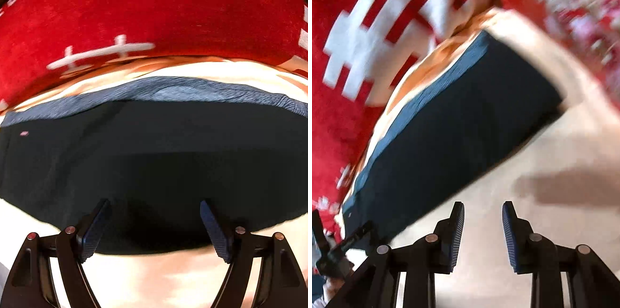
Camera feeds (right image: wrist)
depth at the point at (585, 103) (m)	0.116
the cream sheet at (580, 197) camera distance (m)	0.116
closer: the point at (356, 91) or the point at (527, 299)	point at (527, 299)
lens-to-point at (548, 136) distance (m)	0.137
